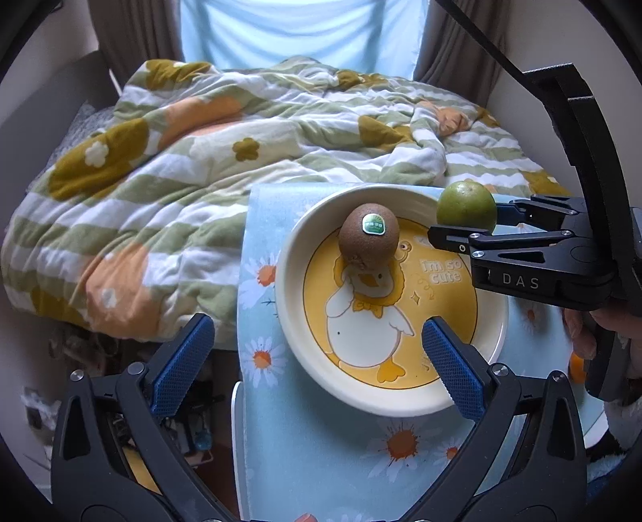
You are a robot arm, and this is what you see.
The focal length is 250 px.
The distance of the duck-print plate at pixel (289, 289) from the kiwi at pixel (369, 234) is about 7.2 centimeters.
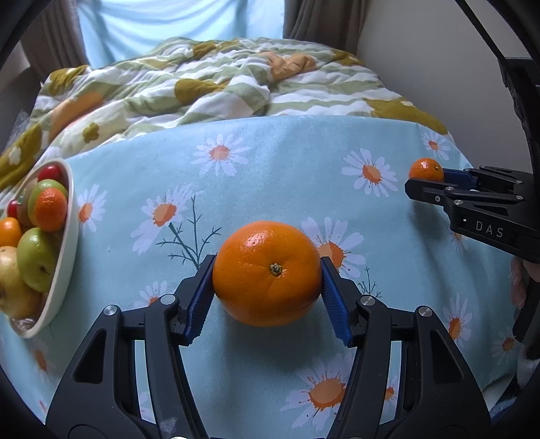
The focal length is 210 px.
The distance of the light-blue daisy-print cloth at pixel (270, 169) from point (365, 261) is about 11.0 centimeters.
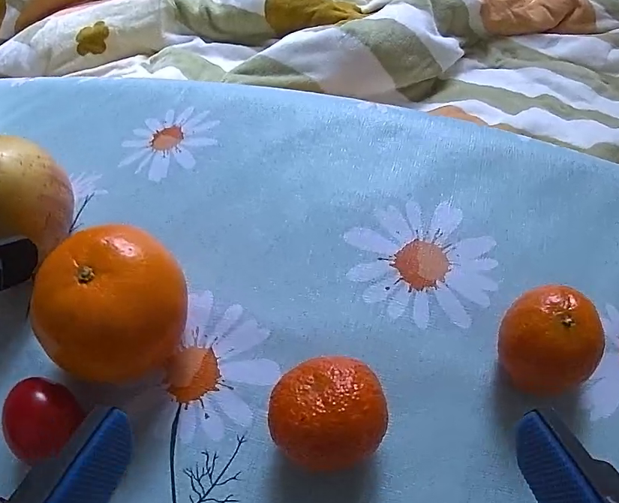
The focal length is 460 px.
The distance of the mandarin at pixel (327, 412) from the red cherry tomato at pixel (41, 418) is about 9.8 centimeters.
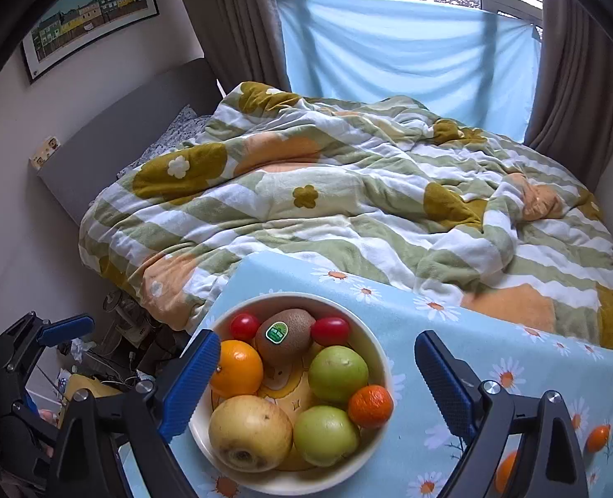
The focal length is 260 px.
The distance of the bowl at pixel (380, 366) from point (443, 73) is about 132.8 centimeters.
